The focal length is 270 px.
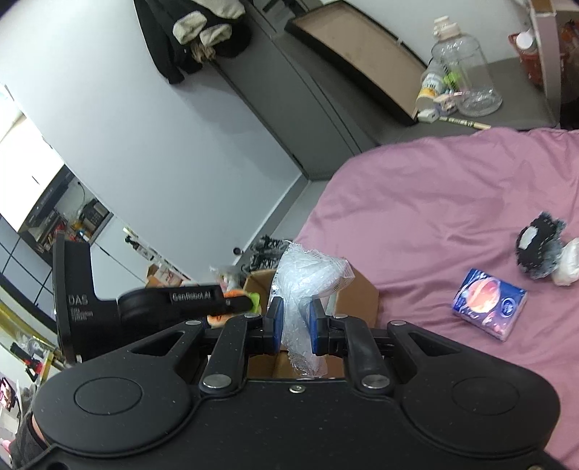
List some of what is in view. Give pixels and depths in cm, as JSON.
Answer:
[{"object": "blue tissue pack", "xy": [489, 304], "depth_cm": 20.9}, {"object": "pink bed cover", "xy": [434, 203], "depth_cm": 35.0}]

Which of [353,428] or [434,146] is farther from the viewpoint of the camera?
[434,146]

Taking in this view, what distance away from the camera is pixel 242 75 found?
4.025 ft

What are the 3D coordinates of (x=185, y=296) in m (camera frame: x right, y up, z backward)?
(-0.080, -0.041, -0.178)

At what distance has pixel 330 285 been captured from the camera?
0.138 m

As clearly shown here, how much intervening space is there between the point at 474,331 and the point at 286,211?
1.447 meters

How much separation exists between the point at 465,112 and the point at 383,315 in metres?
0.491

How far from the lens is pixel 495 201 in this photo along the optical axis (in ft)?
0.933

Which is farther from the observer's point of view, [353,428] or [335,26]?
[335,26]

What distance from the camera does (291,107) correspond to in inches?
50.12

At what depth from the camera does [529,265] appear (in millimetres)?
188

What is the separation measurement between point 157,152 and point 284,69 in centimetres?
72.7

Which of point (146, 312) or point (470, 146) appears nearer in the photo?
point (146, 312)

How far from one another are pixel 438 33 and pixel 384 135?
0.976 ft

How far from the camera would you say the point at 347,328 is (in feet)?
0.293

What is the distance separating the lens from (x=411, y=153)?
0.448 metres

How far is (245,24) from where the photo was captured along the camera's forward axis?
0.889m

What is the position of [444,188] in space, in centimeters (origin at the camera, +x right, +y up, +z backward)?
(22.0, 7.6, -35.7)
